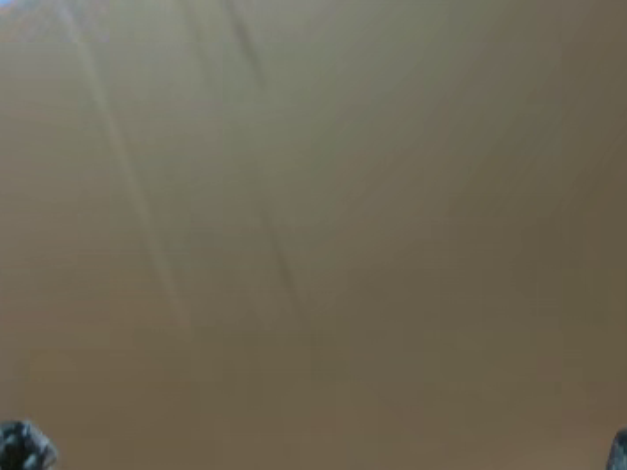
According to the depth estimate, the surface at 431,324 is 0.614 meters from the camera.
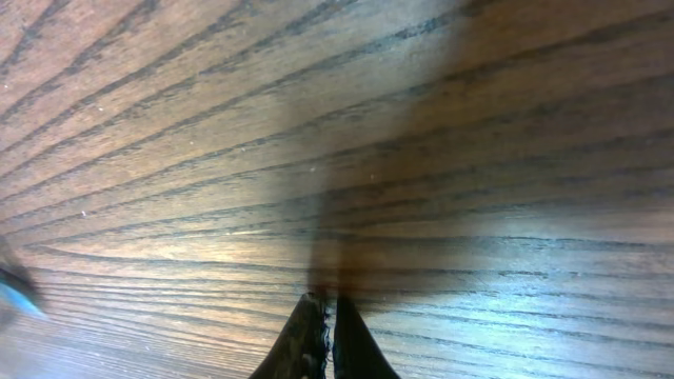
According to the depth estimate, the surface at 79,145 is 0.096 meters from the camera.
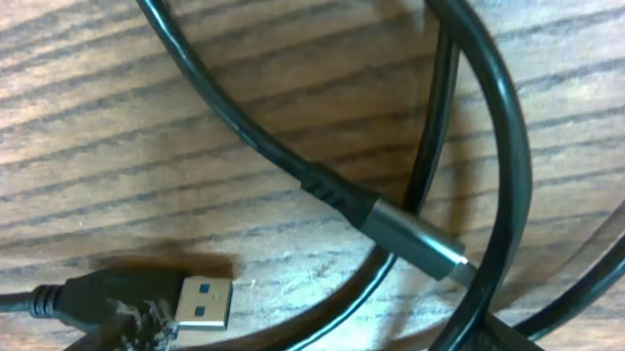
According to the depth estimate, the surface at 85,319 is 0.104 meters from the camera.
